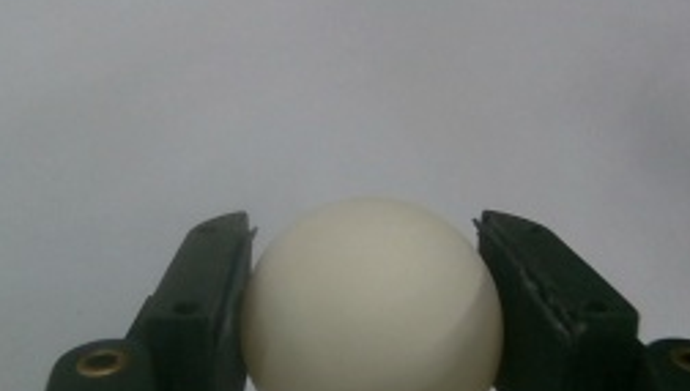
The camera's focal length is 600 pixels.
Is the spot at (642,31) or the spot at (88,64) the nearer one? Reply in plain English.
The spot at (88,64), by the look of it.
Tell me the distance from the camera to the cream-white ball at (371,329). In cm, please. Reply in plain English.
Maybe 6.7 centimeters.
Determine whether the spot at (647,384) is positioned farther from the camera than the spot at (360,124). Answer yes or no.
no
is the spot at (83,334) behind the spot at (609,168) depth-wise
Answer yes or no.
no
